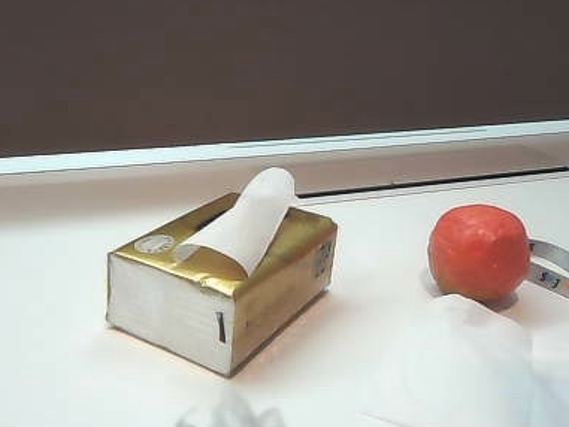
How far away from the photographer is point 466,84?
0.856m

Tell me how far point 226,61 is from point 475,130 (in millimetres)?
411

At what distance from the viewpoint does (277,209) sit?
1.452 ft

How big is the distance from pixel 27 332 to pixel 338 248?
26.0 centimetres

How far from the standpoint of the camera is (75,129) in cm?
67.5

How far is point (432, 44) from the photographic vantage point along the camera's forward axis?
80.8 centimetres

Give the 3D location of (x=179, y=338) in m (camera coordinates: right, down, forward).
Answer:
(-0.063, 0.075, 0.411)

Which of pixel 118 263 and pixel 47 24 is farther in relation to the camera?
pixel 47 24

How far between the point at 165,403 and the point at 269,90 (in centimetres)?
44.3

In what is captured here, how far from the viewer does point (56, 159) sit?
0.728 meters

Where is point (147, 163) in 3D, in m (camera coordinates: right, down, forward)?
(-0.151, -0.055, 0.742)

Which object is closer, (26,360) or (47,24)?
(26,360)

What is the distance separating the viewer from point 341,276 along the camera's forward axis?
533mm

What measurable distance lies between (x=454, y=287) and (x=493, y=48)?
0.459m

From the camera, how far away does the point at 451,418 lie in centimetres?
38.6

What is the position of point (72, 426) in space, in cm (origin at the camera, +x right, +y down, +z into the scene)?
(-11.1, 11.2, 35.8)

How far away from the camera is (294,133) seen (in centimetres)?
78.3

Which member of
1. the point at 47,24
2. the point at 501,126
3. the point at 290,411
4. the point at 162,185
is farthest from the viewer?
the point at 501,126

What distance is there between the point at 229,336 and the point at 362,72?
47.7 centimetres

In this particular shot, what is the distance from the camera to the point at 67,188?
65.7 cm

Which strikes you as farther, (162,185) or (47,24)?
(162,185)

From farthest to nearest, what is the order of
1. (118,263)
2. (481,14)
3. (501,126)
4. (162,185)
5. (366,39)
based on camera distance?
1. (501,126)
2. (481,14)
3. (366,39)
4. (162,185)
5. (118,263)

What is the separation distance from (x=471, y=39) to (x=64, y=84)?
482mm
